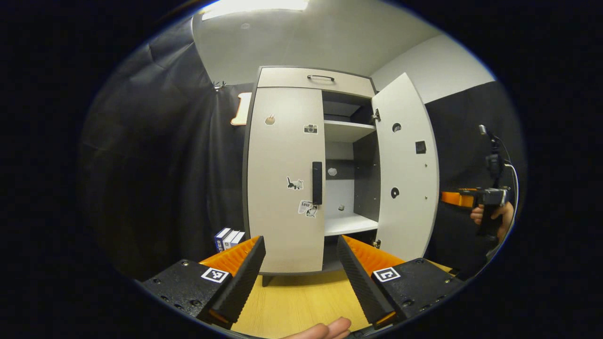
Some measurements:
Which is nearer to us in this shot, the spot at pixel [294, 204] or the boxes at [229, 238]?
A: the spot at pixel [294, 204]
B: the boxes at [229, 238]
A
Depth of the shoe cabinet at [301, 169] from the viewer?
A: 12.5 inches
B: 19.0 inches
B
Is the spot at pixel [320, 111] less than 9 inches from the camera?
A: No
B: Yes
A
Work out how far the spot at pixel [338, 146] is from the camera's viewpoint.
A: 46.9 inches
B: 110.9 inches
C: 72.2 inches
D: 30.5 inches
D
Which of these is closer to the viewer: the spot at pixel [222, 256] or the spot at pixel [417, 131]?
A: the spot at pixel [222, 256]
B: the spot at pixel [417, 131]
A
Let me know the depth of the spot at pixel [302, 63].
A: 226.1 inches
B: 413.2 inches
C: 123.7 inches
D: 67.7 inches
D
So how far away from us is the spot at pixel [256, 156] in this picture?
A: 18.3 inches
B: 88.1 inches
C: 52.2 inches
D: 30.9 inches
A
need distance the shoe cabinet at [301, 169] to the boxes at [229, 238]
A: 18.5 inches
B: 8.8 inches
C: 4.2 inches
A
